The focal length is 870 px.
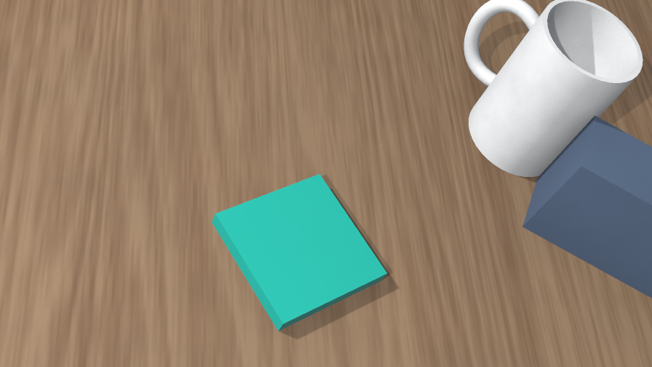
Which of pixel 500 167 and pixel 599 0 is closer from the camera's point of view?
pixel 500 167

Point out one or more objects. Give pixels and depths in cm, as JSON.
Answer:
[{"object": "mug", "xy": [547, 81], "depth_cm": 52.4}, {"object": "tile", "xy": [298, 250], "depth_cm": 48.7}]

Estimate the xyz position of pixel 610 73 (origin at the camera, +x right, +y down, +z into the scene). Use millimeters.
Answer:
(184, -71, 561)

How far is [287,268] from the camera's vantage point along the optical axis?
47.8 cm

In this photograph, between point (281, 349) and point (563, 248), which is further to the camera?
point (563, 248)

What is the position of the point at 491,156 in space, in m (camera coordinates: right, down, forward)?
(0.111, -0.018, 0.583)

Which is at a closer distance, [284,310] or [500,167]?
[284,310]

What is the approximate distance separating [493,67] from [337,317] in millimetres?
255

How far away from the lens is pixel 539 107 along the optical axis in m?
0.538

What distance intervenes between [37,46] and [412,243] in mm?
254

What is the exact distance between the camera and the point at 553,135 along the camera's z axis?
55.2 cm

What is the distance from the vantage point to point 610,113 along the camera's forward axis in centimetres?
65.6

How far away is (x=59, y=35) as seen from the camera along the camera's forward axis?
0.528 m

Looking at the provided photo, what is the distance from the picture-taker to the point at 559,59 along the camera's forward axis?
51.2 cm

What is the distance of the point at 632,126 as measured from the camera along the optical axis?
2.151ft

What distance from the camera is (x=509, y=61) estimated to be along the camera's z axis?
1.832ft

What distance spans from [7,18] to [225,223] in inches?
7.36

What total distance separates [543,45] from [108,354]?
11.97 inches
